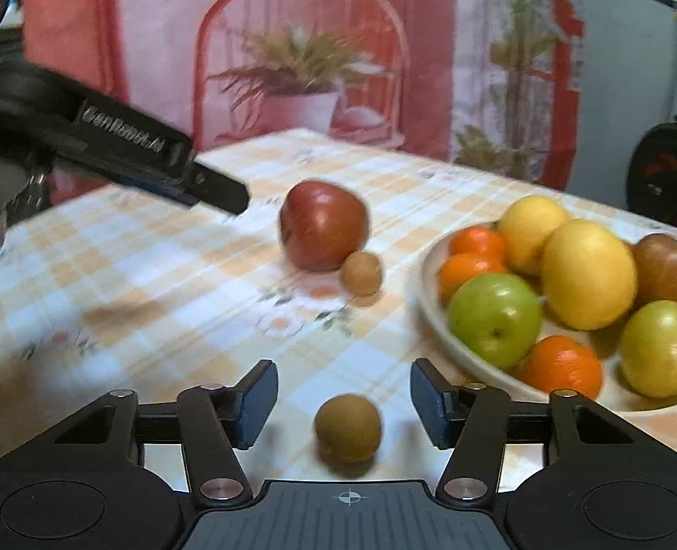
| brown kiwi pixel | (347, 429) |
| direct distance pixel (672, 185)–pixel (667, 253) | 46.9 in |
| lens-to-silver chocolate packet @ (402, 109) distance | Silver chocolate packet not found |
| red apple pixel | (324, 225) |
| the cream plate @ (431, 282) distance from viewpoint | 9.1 in |
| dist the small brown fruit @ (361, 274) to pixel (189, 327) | 4.2 in |
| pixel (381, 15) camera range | 26.5 in |
